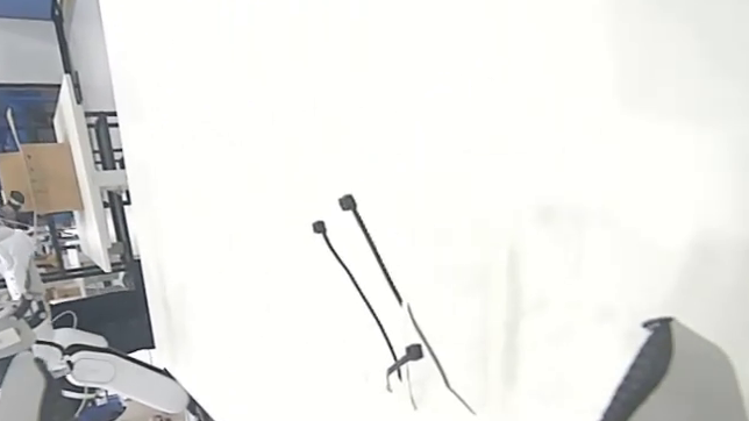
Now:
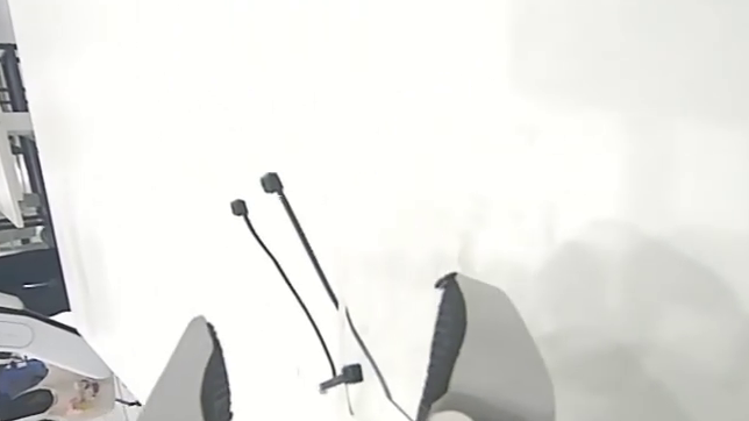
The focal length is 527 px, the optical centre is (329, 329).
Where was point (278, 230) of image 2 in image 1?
[352, 243]
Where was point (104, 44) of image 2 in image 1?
[195, 102]
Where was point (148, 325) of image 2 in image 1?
[226, 347]
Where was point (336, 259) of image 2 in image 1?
[401, 266]
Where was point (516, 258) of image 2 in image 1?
[556, 246]
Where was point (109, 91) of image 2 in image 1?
[199, 141]
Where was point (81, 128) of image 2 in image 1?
[171, 175]
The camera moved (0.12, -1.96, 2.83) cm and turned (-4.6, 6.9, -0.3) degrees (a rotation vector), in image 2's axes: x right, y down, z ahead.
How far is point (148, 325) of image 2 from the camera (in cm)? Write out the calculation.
Match in image 1: (226, 347)
Lens distortion: small
With the camera's turn undone = (226, 347) rotated by (4.6, -6.9, 0.3) degrees = (158, 304)
Shift in y = 304 - 325 = -21 px
Pixels from centre = 304 - 329 = -25 px
Depth = (focal length · move down - pixels from centre · move ahead) / shift = (527 · (-1.96) - (-25) · 2.83) / (-21) = (-1032.92 - (-70.75)) / (-21) = -962.17 / (-21) = 45.8 cm
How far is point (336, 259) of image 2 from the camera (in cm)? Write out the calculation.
Match in image 1: (401, 266)
Lens distortion: small
With the camera's turn undone = (401, 266) rotated by (4.6, -6.9, 0.3) degrees = (338, 224)
Shift in y = 224 - 259 = -35 px
Pixels from centre = 224 - 329 = -105 px
Depth = (focal length · move down - pixels from centre · move ahead) / shift = (527 · (-1.96) - (-105) · 2.83) / (-35) = (-1032.92 - (-297.15)) / (-35) = -735.77 / (-35) = 21.0 cm
